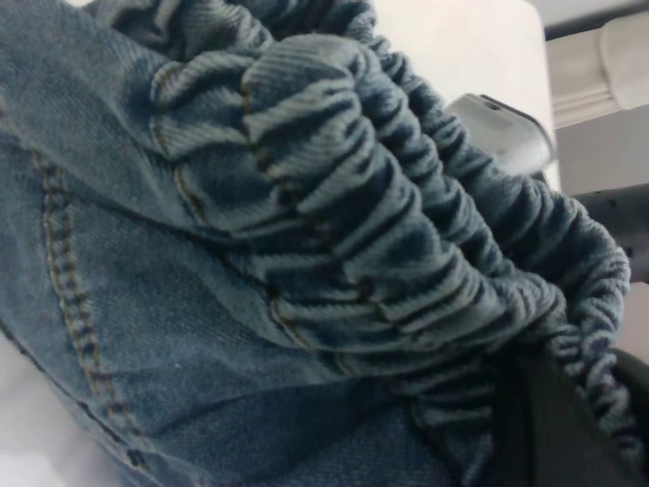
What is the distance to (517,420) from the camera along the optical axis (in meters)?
0.10

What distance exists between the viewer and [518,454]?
86mm

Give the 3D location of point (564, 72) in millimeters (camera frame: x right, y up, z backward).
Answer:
(429, 329, -1154)

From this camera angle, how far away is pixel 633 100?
1129mm

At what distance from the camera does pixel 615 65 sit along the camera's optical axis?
1103mm

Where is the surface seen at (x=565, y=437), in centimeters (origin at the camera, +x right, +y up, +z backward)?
(3.3, -2.7, -8.9)

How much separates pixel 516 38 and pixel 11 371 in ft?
2.26

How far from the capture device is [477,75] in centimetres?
67.2

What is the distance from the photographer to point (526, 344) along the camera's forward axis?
118 millimetres

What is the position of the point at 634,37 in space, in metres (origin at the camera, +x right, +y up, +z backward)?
(0.525, 0.372, -1.088)

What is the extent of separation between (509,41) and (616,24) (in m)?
0.49

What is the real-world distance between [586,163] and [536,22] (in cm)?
70.2

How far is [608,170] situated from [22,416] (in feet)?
4.55

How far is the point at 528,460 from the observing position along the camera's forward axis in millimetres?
84

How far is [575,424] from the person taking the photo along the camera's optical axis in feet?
0.30

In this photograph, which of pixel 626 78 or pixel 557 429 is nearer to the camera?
pixel 557 429

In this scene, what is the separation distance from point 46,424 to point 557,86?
3.621ft

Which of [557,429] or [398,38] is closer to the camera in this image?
[557,429]

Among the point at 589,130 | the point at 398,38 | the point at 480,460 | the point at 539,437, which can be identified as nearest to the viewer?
the point at 539,437

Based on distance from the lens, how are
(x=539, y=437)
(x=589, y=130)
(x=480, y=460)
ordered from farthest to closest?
(x=589, y=130), (x=480, y=460), (x=539, y=437)

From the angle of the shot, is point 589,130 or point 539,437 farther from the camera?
point 589,130

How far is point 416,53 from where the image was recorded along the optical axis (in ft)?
1.90
